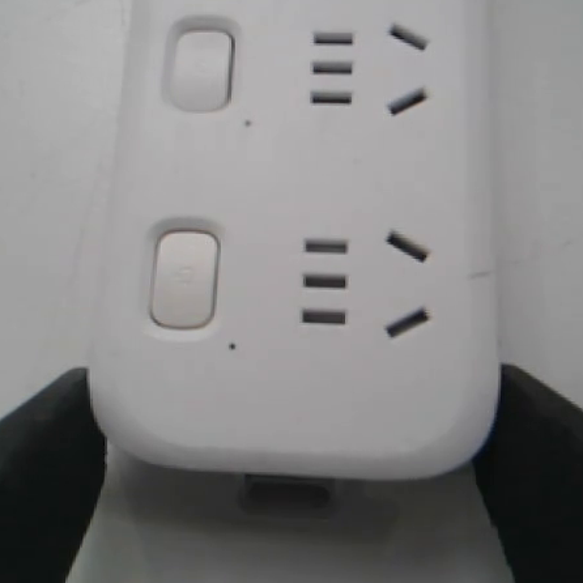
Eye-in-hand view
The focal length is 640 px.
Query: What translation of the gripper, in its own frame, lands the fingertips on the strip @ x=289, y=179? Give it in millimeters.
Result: It's 1 millimetre left, 49 millimetres up and 0 millimetres back.
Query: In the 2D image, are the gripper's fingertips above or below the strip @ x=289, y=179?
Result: In the 2D image, the gripper's fingertips are below the strip @ x=289, y=179.
